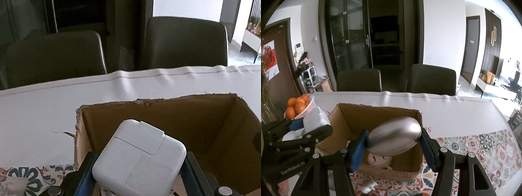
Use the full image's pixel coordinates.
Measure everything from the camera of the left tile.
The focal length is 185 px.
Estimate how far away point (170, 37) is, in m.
0.709
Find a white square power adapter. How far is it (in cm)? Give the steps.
Pixel: (138, 163)
Edges: (106, 145), (174, 182)
Apparent size = sqrt((174 - 106)^2 + (182 - 145)^2) = 77 px
Actual size ≈ 4.3 cm
Distance from the camera = focal length * actual size / apparent size = 185 * 4.3 / 77 = 10.3 cm
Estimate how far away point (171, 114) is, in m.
0.258
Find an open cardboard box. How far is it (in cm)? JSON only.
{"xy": [219, 124], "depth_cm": 29.5}
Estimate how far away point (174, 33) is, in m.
0.705
